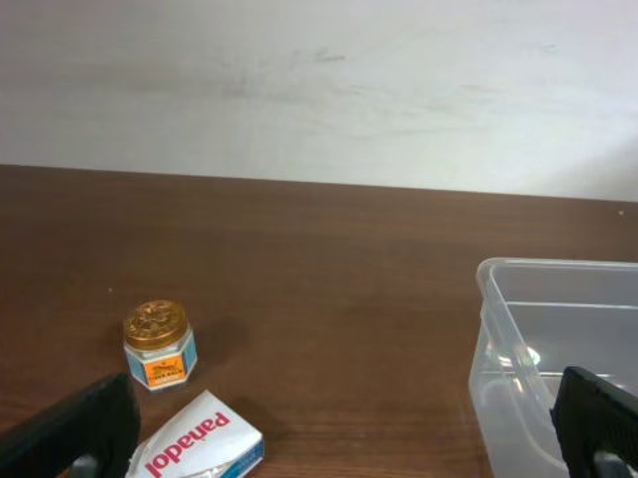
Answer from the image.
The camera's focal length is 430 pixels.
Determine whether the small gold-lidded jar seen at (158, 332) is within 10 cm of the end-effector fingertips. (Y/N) N
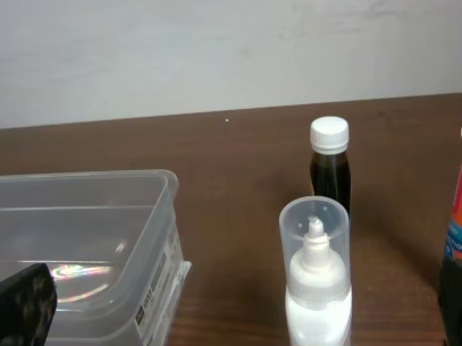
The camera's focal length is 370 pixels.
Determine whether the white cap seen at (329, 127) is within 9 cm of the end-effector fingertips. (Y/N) N
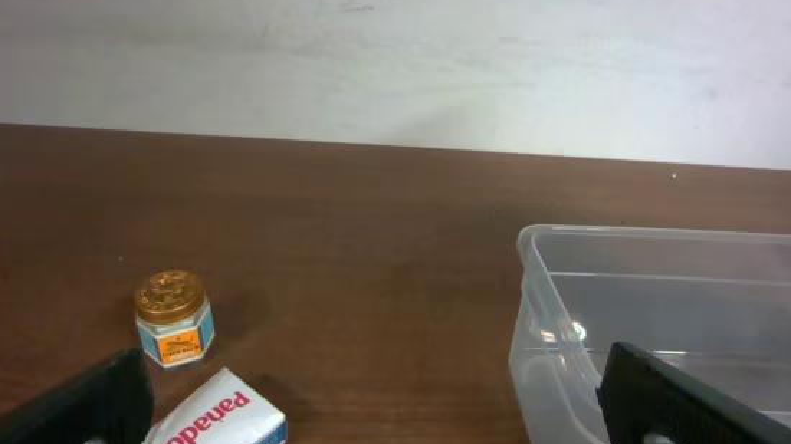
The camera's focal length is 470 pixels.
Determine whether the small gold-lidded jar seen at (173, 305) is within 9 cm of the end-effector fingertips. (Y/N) N
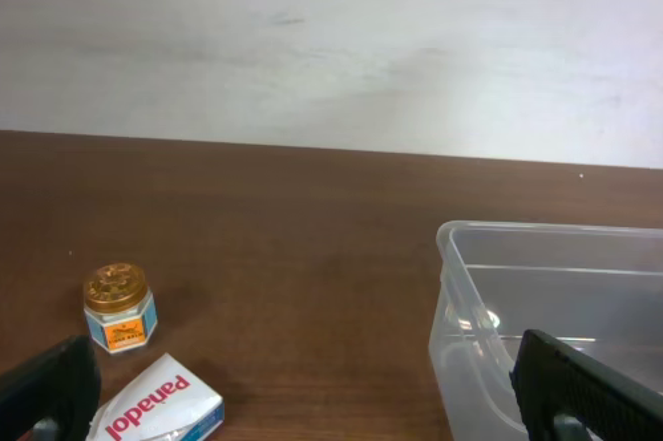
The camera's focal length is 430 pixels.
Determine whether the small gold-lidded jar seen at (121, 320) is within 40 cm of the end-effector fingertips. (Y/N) Y
